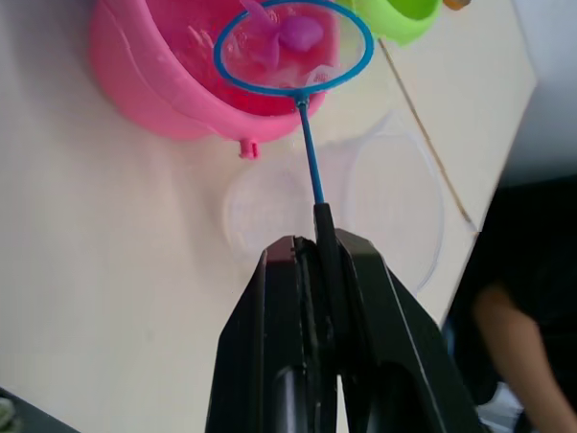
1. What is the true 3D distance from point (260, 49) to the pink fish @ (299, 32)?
~2.0 centimetres
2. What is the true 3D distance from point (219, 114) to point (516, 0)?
~69.1 centimetres
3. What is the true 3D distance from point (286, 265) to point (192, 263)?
~17.4 centimetres
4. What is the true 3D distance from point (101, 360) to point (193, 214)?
~9.6 centimetres
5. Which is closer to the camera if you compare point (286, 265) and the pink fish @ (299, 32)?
Point (286, 265)
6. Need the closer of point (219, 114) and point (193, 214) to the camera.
Point (219, 114)
